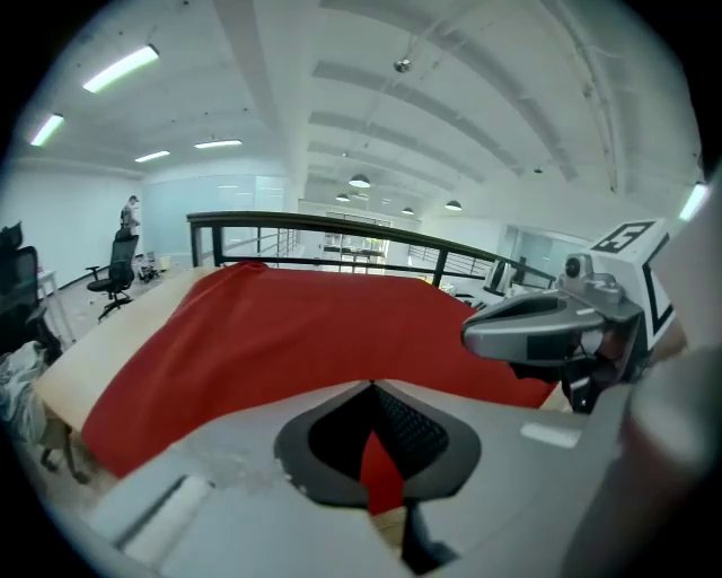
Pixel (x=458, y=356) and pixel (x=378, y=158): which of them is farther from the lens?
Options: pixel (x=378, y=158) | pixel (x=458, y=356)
pixel (x=378, y=158)
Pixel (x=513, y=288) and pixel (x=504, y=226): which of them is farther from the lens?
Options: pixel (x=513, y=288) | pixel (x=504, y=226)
pixel (x=504, y=226)
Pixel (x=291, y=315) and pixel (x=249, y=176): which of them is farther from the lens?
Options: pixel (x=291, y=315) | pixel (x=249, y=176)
pixel (x=249, y=176)
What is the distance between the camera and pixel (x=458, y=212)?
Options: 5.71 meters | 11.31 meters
5.71 meters
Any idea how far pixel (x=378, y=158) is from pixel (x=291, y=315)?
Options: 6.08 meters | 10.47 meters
6.08 meters
